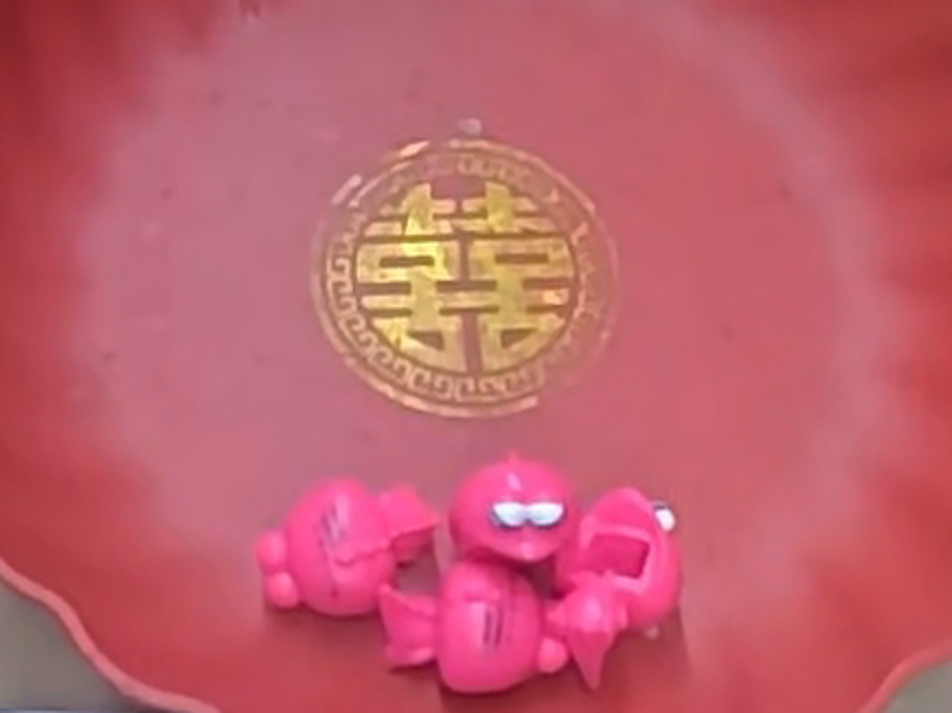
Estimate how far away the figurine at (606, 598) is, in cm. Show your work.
Endpoints: (600, 498), (599, 682)
Physical size ≈ 3.8 cm
Apparent size = sqrt((600 - 599)^2 + (682 - 498)^2) = 184 px
Focal length ≈ 1560 px
Distance = focal length * physical size / apparent size = 1560 * 3.8 / 184 = 32.2 cm
